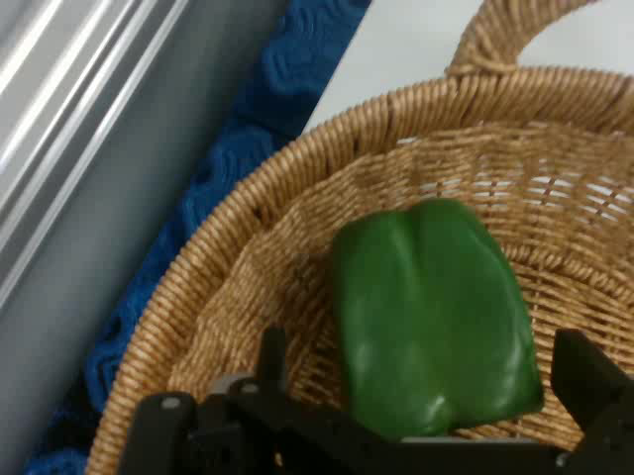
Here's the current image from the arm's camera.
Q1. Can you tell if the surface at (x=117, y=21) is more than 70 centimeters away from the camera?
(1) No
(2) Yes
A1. 1

